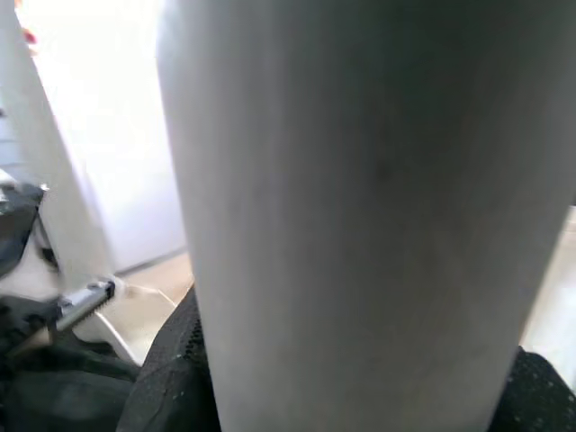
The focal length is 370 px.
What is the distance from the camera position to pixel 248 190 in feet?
0.166

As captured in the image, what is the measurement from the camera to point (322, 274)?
0.051 metres

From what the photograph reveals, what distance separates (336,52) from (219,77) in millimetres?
16

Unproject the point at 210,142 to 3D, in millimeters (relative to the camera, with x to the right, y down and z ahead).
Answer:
(-11, -10, 52)

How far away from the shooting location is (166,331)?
67 millimetres

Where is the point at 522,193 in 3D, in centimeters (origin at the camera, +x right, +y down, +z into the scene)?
(3.0, -0.3, 4.7)

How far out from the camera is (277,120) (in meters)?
0.046

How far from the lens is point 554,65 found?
1.63 inches

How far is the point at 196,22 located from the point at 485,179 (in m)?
0.042

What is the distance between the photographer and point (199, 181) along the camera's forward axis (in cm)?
5.6

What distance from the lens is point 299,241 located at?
5.0cm

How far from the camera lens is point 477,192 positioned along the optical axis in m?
0.046

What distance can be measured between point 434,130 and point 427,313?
26mm

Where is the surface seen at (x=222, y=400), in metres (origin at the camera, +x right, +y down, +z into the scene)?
(-0.011, 0.032, 0.061)

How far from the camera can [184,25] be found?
47 mm

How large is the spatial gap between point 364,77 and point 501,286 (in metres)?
0.036
